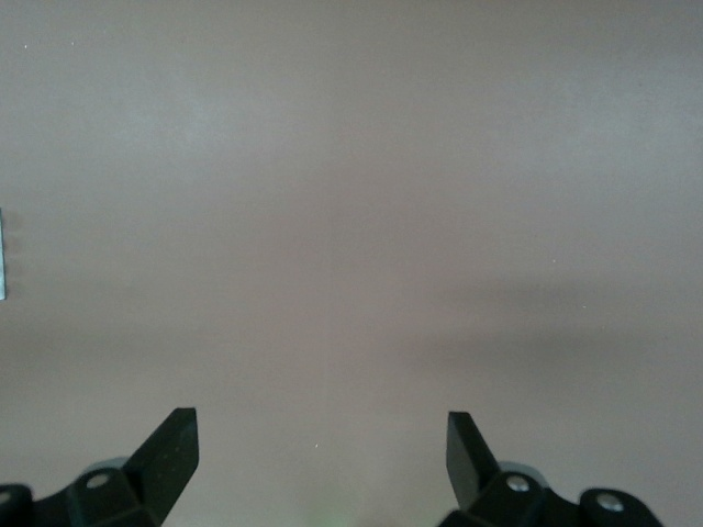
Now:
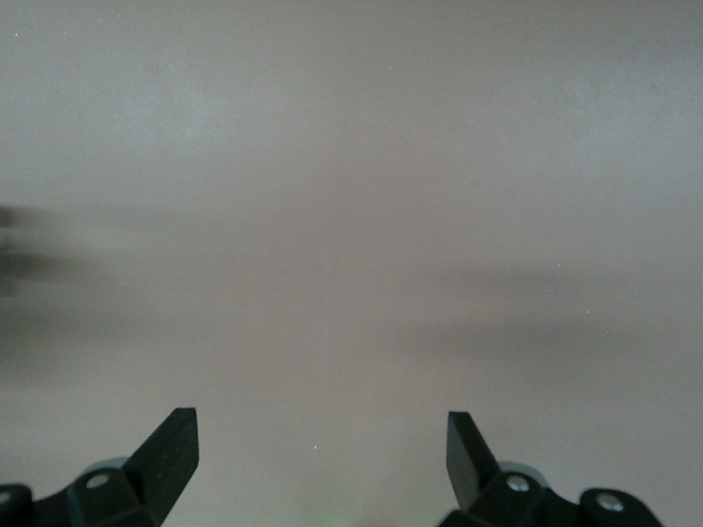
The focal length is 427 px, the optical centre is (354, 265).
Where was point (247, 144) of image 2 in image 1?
[246, 147]
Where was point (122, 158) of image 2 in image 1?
[125, 162]
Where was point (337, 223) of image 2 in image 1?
[334, 222]
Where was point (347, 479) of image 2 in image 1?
[348, 479]
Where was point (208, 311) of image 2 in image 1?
[208, 311]
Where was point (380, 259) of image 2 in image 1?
[377, 258]
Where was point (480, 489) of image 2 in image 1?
on the gripper
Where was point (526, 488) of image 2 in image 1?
on the gripper
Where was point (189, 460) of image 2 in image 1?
on the gripper
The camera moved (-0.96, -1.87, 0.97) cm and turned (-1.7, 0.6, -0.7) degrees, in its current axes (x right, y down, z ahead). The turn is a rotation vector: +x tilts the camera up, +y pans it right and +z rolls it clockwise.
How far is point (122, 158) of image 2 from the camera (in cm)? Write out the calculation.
Match in image 1: (125, 162)
Lens distortion: small
Without the rotation = (125, 162) rotated by (1.7, -0.6, 0.7) degrees = (119, 145)
Parallax in y = 145 - 158 = -13 px
Pixels from centre = 145 - 265 = -120 px
Depth = (focal length × move down - pixels from centre × move ahead) / parallax = (427 × (-1.87) - (-120) × 0.97) / (-13) = (-798.49 - (-116.4)) / (-13) = -682.09 / (-13) = 52.5 cm
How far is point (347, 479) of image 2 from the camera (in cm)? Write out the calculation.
Match in image 1: (348, 479)
Lens distortion: small
Without the rotation = (348, 479) rotated by (1.7, -0.6, 0.7) degrees = (341, 463)
Parallax in y = 463 - 479 = -16 px
Pixels from centre = 463 - 265 = 198 px
Depth = (focal length × move down - pixels from centre × move ahead) / parallax = (427 × (-1.87) - 198 × 0.97) / (-16) = (-798.49 - 192.06) / (-16) = -990.55 / (-16) = 61.9 cm
